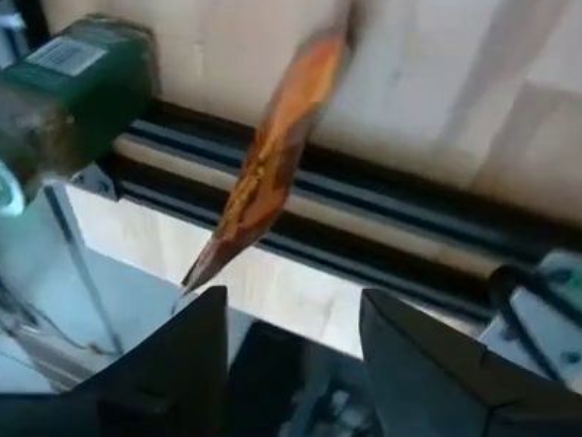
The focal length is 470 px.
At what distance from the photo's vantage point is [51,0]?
0.240 meters

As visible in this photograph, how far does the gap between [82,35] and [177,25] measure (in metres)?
0.046

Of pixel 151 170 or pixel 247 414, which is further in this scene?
pixel 247 414

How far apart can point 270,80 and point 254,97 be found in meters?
0.014

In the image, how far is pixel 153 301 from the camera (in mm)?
2503

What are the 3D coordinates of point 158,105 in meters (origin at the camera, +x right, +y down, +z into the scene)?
(-0.075, -0.064, 0.259)

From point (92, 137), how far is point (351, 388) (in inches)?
63.09

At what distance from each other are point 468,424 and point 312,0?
0.177 m

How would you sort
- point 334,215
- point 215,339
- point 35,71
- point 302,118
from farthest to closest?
point 334,215
point 35,71
point 302,118
point 215,339

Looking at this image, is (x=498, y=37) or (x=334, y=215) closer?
(x=498, y=37)

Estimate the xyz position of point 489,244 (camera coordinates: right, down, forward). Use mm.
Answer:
(91, 12, 228)

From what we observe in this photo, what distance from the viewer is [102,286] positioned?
263.8cm

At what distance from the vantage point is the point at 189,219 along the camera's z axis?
0.973 ft

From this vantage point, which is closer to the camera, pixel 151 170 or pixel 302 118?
pixel 302 118

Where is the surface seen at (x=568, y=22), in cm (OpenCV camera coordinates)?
(9.5, -6.7, 17.3)

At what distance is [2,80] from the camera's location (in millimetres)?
187

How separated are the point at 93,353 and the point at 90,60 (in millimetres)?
3816

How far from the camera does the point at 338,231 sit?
280mm

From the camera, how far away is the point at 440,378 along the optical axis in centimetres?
7.0

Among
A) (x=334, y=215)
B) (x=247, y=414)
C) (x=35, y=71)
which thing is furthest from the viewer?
(x=247, y=414)

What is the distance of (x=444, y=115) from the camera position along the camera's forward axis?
21.2 centimetres

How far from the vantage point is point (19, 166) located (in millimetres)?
174

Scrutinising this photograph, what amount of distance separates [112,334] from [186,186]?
10.443ft
